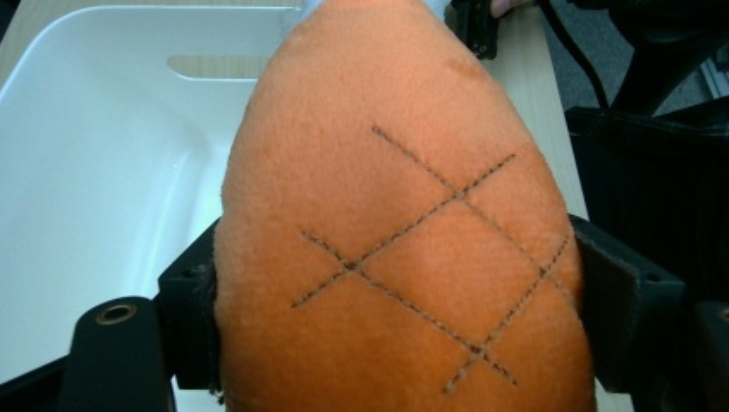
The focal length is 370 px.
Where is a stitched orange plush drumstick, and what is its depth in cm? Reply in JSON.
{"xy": [404, 224], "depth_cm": 6.3}
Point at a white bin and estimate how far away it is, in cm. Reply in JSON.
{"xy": [95, 170], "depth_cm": 26.2}
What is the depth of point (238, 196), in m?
0.067
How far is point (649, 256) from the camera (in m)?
0.398
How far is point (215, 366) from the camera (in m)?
0.069
